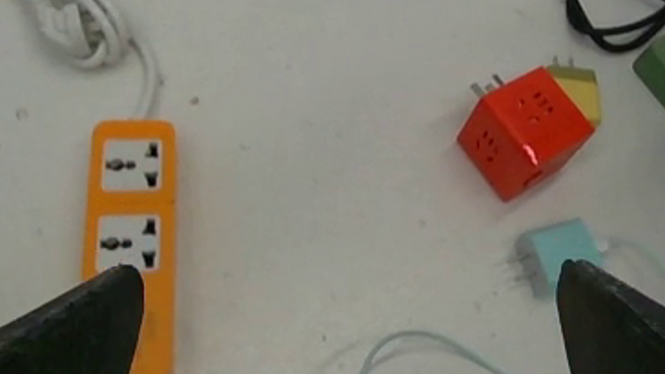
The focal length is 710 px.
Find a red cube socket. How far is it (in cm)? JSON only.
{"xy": [521, 132], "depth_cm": 45.5}
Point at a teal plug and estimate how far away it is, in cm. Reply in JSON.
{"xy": [547, 249], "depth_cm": 45.8}
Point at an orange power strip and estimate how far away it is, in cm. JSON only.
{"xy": [130, 227], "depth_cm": 40.1}
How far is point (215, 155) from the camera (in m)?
0.467
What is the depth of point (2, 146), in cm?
43.8
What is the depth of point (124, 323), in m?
0.136
